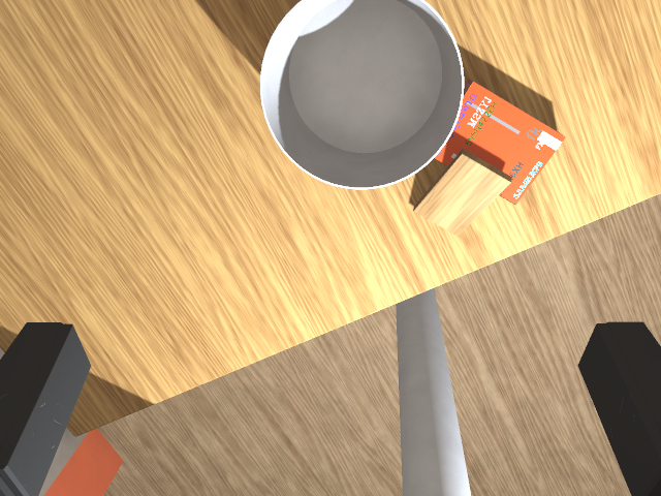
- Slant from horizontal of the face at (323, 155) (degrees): 86
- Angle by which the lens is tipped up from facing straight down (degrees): 23
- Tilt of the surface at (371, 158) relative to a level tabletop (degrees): 85
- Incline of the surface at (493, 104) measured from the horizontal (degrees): 0
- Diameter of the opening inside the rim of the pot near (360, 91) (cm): 14
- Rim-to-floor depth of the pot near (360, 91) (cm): 9
